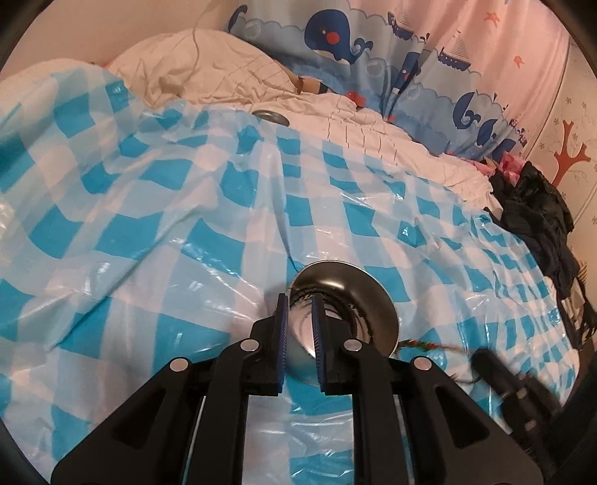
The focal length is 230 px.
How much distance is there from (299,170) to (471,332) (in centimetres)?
36.9

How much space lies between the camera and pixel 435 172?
656 millimetres

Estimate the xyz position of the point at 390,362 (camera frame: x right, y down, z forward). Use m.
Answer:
(0.035, 0.044, 0.072)

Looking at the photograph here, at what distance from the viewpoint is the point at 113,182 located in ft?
0.73

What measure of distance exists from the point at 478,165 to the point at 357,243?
1.12 meters

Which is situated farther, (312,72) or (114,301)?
(312,72)

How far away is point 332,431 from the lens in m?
0.14

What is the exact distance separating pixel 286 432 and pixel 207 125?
1.488 feet

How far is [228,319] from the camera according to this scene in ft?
0.54

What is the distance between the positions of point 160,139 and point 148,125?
4.2 cm

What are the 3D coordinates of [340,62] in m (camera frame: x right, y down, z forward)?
(0.179, -0.728, 0.702)

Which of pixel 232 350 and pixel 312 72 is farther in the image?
pixel 312 72

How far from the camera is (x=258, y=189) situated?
0.28 m

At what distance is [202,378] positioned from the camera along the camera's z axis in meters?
0.07

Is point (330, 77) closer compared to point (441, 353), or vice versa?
point (441, 353)

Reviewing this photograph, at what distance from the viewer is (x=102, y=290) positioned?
0.415 ft

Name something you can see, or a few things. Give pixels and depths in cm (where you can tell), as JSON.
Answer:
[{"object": "black braided bracelet", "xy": [332, 295]}, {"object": "metal tin", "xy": [347, 280], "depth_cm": 20.5}]

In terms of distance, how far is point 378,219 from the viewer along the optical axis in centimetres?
34.9
